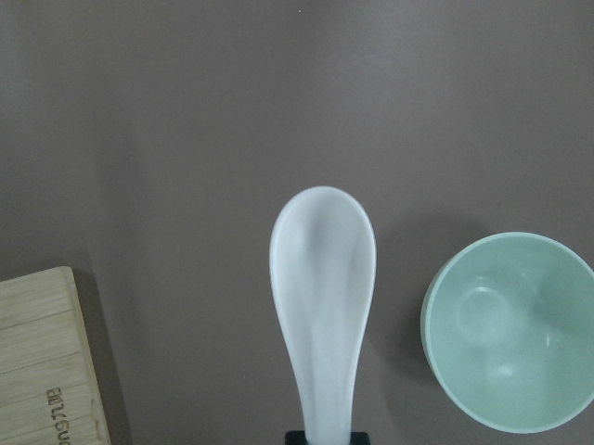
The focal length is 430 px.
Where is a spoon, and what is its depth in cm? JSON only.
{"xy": [339, 234], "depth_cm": 23.5}
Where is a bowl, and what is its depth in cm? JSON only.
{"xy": [508, 311], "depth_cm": 34.0}
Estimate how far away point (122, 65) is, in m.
0.352
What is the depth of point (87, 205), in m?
0.337
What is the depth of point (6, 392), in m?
0.301
